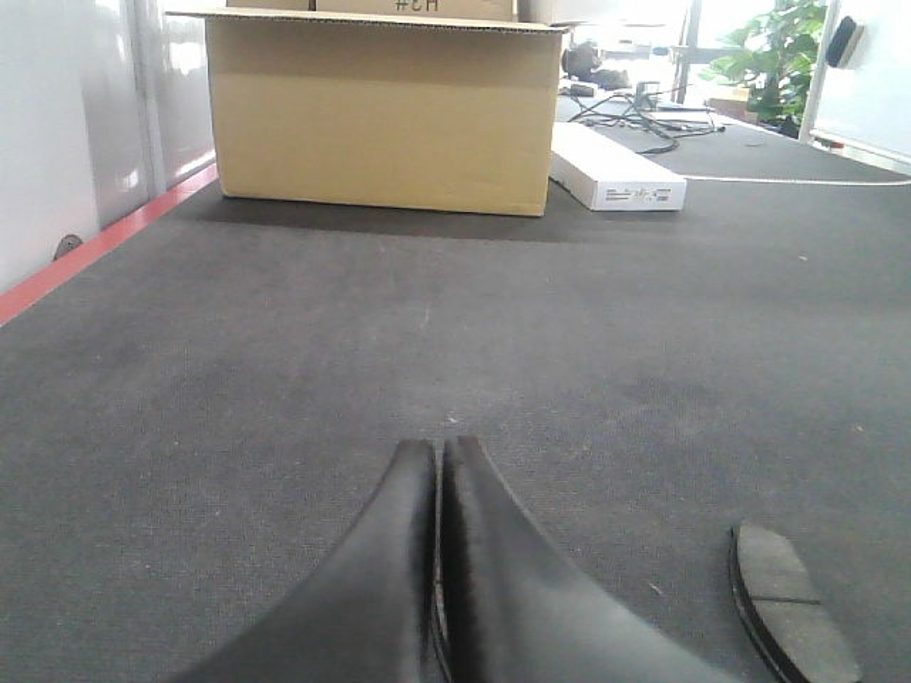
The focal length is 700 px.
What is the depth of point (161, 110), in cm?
105.9
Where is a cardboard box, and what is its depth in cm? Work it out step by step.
Position in the image: (413, 113)
Edges: (212, 101), (551, 120)
Size in the image = √((551 - 212)² + (120 - 101)²) = 340 px
True size ≈ 44.7 cm
Distance from the camera = focal length · true size / size in the image = 700 · 44.7 / 340 = 92.0 cm
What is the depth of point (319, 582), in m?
0.077
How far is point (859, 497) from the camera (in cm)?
41.4
